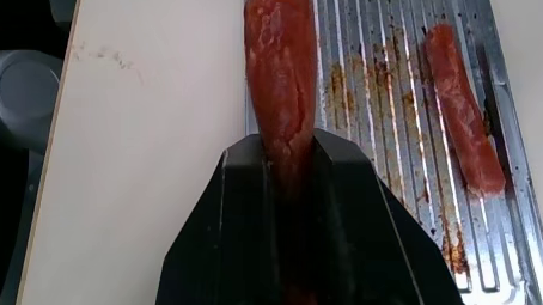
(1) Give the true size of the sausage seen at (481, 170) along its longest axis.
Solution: Roughly 92 mm.
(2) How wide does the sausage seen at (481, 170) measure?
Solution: 18 mm
